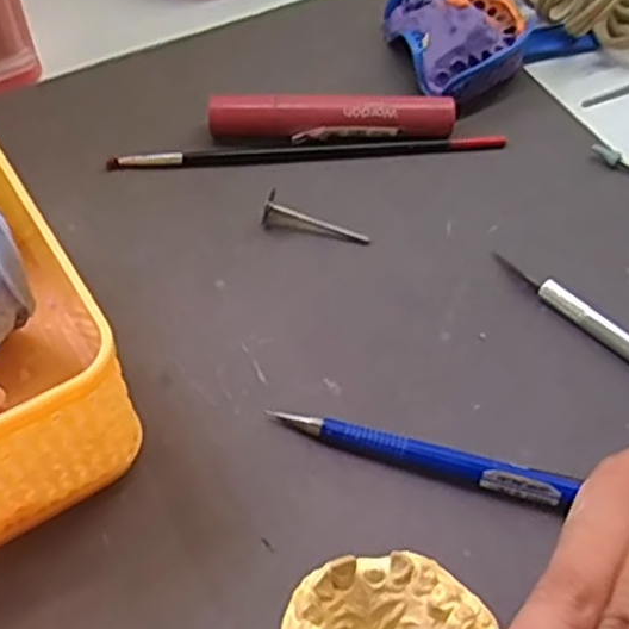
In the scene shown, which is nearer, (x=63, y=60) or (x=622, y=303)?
(x=622, y=303)

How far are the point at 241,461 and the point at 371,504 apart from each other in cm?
4.6

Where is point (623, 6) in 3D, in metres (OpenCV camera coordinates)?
(0.156, -0.156, 0.419)

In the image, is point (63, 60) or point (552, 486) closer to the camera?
point (552, 486)

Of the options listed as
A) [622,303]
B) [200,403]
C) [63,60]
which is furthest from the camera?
[63,60]

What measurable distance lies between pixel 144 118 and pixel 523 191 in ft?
0.565

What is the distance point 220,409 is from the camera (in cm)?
28.3

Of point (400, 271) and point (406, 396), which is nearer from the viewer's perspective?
point (406, 396)

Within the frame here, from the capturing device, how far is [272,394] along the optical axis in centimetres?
28.6

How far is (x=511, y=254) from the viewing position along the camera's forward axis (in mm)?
324

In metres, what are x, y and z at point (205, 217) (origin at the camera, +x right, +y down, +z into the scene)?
(-0.045, -0.040, 0.334)

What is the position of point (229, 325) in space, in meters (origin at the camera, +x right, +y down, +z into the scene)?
(-0.032, 0.005, 0.303)

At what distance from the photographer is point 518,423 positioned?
28.2 cm

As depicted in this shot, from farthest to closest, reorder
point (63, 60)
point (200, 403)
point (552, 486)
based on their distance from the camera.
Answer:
1. point (63, 60)
2. point (200, 403)
3. point (552, 486)

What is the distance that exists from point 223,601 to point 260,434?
57mm

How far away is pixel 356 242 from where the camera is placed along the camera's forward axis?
0.327 m

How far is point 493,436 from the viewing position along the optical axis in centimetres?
27.9

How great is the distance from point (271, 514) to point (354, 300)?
0.304 feet

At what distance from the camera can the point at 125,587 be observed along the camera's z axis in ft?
0.806

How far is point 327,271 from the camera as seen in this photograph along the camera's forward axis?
1.055ft

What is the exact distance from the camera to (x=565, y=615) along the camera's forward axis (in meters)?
0.143

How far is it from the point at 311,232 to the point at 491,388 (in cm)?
9.6

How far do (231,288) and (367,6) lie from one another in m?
0.201
